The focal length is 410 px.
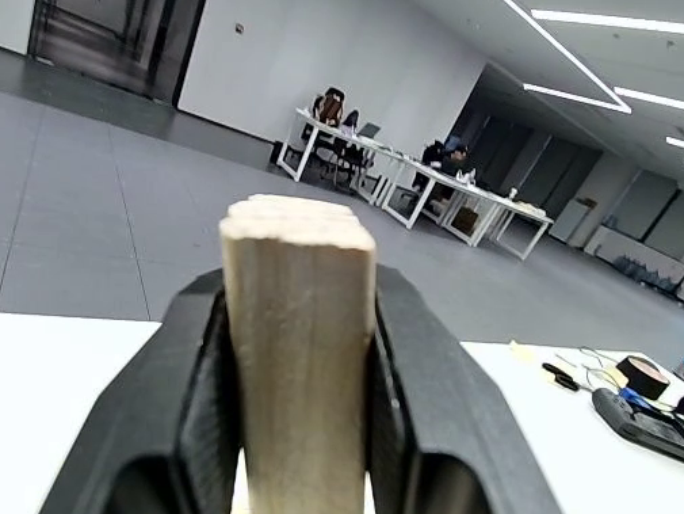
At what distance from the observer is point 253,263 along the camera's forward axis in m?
0.063

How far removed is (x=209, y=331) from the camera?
66mm

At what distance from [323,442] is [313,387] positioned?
0.012 m

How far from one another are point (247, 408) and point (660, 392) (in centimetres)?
118.0

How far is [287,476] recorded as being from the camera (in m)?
0.075

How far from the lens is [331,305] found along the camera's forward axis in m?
0.065

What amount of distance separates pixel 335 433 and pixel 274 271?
1.26 inches

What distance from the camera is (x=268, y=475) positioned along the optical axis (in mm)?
75

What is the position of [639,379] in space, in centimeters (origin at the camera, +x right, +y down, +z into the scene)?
(67.8, 27.8, 95.7)

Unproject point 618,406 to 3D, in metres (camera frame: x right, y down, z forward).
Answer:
(0.516, 0.279, 0.782)

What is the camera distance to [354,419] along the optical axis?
7.2 cm

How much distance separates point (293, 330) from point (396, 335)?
0.055 feet

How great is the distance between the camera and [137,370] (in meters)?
0.058

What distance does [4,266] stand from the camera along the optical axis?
138.2 cm

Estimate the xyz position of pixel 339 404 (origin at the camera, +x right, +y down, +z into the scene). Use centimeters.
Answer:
(-0.1, 2.6, 7.1)

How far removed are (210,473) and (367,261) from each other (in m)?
0.039

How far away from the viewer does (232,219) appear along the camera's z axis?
6.7cm

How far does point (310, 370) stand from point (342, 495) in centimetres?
2.8
